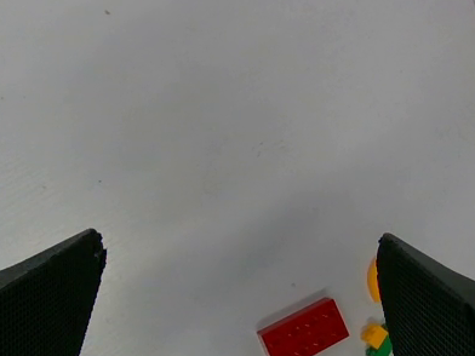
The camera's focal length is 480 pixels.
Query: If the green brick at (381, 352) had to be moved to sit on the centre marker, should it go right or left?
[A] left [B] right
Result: [A]
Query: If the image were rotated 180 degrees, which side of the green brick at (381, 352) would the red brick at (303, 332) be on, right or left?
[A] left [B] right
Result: [B]
